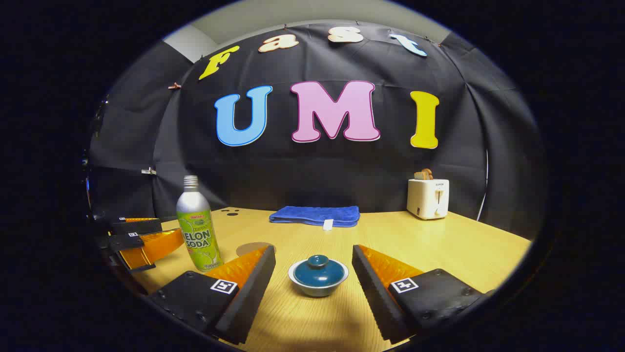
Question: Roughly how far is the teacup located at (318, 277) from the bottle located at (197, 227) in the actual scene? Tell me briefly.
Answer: approx 19.9 centimetres

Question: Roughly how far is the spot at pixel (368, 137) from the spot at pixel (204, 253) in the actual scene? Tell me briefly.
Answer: approx 72.3 centimetres

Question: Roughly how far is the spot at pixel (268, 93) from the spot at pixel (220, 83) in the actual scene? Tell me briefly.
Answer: approx 37.7 centimetres

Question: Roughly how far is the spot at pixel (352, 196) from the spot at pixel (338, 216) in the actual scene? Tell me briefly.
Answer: approx 15.9 centimetres

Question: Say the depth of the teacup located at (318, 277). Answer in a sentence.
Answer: It's about 16.4 centimetres away.

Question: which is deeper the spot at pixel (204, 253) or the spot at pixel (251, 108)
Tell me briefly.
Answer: Looks like the spot at pixel (251, 108).

